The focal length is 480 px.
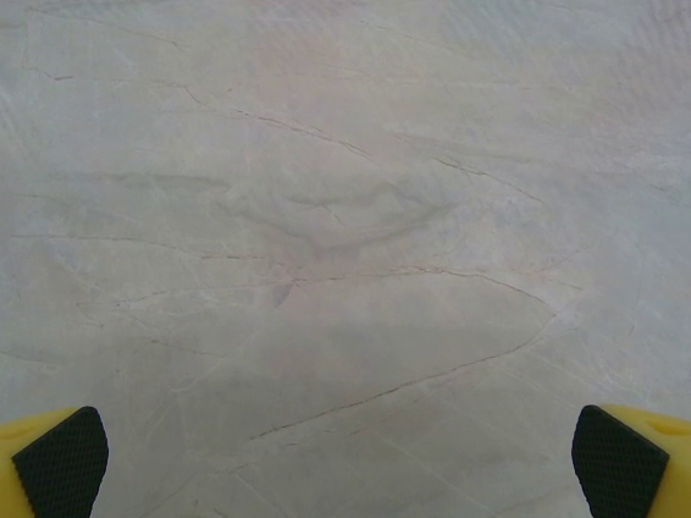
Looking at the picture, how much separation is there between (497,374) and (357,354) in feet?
0.159

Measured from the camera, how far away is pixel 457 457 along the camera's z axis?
0.148m

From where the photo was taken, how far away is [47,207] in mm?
193

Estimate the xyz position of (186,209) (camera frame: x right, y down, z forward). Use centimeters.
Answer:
(-6.6, -2.1, 19.8)

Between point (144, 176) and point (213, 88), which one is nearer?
point (144, 176)

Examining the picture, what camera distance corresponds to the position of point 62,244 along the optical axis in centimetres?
18.3

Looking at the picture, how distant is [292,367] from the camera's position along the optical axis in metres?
0.161

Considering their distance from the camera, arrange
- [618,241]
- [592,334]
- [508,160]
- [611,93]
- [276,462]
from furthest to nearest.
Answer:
[611,93]
[508,160]
[618,241]
[592,334]
[276,462]

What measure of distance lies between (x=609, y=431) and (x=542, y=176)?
165mm

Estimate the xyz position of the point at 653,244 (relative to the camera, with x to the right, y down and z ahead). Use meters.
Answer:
(0.132, -0.006, 0.207)

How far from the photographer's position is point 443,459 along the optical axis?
147 mm

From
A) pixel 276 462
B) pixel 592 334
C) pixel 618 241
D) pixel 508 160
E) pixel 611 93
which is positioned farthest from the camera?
pixel 611 93

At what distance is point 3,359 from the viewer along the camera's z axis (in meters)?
0.154

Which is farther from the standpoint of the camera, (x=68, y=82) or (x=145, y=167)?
(x=68, y=82)

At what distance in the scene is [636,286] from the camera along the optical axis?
19.2 cm

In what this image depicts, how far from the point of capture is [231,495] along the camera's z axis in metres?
0.137

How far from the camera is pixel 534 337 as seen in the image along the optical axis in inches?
6.89

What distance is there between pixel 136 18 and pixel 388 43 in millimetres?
154

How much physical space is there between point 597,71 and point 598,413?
0.265 meters

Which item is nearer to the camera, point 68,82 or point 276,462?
point 276,462

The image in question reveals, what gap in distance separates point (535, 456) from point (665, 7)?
0.352m

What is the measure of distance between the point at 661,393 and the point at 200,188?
19.1cm

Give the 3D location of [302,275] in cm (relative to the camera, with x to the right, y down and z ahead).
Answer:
(-1.7, 0.6, 18.3)
